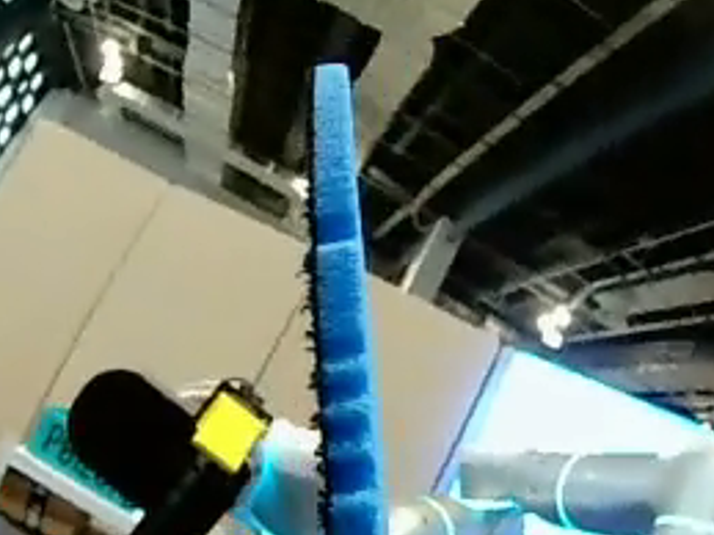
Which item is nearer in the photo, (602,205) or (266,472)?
(266,472)

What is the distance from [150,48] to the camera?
7.665 meters

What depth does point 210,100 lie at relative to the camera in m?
7.823

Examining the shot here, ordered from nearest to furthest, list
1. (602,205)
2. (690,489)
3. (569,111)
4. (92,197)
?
(690,489) < (92,197) < (569,111) < (602,205)

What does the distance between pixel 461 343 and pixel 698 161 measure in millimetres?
4584

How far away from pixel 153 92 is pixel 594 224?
647.3cm

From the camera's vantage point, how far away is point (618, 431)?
187.0cm

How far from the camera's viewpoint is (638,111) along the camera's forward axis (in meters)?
5.326

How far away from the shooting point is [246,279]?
2.390 m

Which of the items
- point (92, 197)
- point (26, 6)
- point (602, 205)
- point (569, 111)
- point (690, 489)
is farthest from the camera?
point (26, 6)

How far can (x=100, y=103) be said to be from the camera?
8.211m

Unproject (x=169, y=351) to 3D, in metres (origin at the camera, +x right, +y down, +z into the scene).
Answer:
(-0.766, 0.325, 2.276)

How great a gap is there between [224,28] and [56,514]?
641.0 centimetres

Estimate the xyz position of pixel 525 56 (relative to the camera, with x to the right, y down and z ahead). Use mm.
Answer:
(1700, -2247, 5636)

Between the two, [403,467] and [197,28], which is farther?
[197,28]

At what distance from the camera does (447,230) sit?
7914mm

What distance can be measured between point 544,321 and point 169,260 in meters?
6.784

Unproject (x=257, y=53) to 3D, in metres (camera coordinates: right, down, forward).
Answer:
(-1.280, -2.809, 7.175)

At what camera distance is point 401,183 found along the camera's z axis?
314.97 inches

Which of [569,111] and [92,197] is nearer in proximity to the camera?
[92,197]

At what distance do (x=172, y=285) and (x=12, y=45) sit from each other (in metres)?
7.498

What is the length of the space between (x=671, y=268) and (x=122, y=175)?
6395mm

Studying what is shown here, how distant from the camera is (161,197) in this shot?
2.470 m
